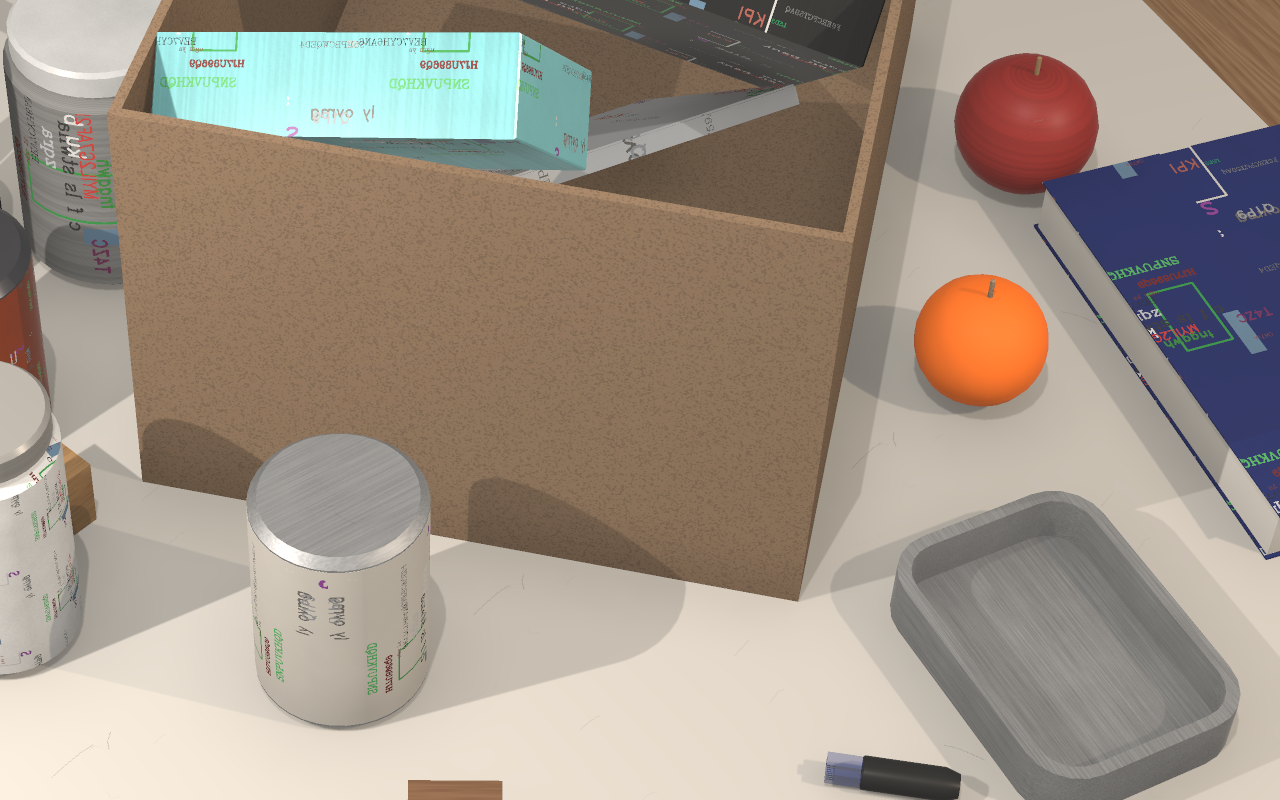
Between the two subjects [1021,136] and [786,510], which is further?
[1021,136]

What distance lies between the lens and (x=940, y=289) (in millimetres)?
1382

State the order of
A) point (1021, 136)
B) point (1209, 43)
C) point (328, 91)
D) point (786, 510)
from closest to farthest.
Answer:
1. point (328, 91)
2. point (786, 510)
3. point (1021, 136)
4. point (1209, 43)

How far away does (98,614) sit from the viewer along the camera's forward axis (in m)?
1.28

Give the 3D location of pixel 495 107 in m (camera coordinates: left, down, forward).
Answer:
(0.057, -0.115, 1.163)

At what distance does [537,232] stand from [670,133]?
19.5cm

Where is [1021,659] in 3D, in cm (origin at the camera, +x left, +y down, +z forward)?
(-16.6, 11.3, 129.1)

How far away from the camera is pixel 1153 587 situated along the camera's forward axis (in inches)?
50.87

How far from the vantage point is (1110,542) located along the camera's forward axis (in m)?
1.31

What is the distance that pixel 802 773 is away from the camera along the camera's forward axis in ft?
4.09

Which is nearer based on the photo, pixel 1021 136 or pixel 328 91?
pixel 328 91

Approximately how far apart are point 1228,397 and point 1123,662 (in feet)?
0.50

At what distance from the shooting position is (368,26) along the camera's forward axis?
61.28 inches

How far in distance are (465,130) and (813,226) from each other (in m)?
0.34

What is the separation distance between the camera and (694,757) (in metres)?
1.25

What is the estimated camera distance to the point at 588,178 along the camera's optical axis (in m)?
1.49

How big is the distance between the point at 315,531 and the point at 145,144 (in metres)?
0.17

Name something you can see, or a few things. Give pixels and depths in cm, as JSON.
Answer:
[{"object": "box", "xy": [386, 93], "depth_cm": 117.7}, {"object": "tray", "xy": [1063, 650], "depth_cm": 129.6}]
